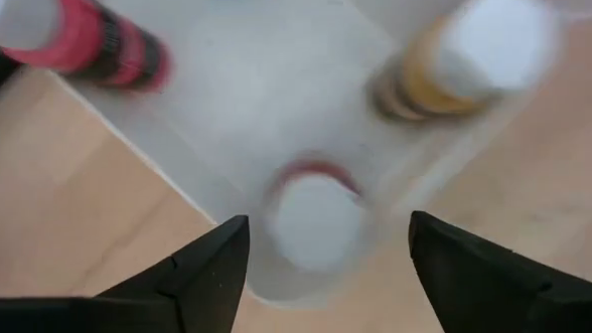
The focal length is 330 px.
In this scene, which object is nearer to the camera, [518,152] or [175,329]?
[175,329]

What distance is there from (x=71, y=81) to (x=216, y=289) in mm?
119

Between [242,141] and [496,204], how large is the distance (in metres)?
0.154

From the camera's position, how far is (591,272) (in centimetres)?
19.0

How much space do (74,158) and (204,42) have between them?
106 mm

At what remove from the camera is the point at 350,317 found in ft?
0.646

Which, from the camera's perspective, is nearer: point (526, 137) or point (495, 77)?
point (495, 77)

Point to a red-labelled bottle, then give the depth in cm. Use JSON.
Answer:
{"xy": [68, 28], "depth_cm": 11.5}

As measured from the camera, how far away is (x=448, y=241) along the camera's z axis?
0.269 feet

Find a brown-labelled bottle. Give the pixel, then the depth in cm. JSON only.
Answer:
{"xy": [467, 68], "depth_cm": 9.0}

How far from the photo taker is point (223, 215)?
170 millimetres

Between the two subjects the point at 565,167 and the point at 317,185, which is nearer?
the point at 317,185

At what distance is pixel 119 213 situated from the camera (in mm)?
198

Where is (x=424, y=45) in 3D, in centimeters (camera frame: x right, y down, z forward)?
(4.2, -3.9, 10.5)

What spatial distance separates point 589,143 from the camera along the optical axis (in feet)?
0.610

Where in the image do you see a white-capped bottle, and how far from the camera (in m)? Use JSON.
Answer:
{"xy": [315, 219], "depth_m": 0.130}

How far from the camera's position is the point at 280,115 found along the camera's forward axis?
0.191 meters

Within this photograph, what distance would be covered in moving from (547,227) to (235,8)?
223mm

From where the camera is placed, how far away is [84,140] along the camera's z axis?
0.645 ft

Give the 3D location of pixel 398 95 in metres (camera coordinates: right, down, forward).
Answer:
(0.041, -0.029, 0.131)
